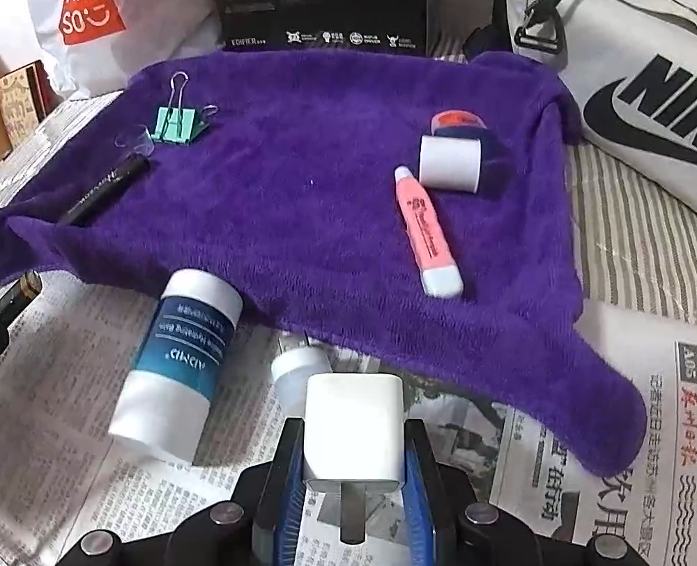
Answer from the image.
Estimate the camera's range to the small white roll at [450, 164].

about 208 millimetres

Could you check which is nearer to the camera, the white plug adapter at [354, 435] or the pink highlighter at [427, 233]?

the white plug adapter

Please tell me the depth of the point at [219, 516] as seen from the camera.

about 71 millimetres

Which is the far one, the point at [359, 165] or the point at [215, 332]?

the point at [359, 165]

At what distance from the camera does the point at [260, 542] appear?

about 66 millimetres

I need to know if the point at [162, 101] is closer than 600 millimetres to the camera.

yep

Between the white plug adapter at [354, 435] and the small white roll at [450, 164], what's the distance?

about 154 millimetres

